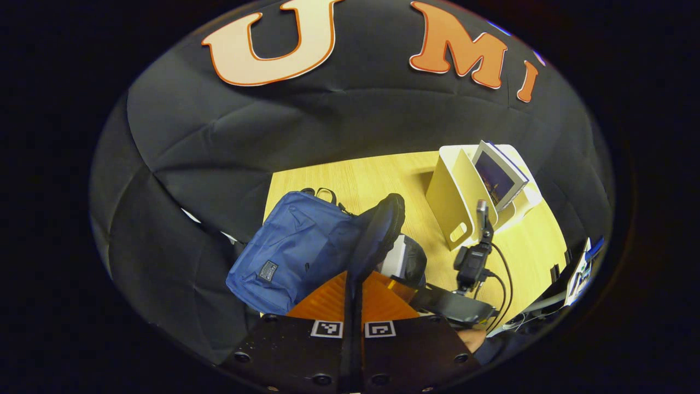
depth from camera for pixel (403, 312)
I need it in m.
0.077 m

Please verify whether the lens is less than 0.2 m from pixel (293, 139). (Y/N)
N

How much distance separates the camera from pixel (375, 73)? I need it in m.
0.304 m

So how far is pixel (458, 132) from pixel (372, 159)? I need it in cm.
37.5 cm

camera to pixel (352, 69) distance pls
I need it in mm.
289 mm

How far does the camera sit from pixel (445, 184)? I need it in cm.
39.4 cm

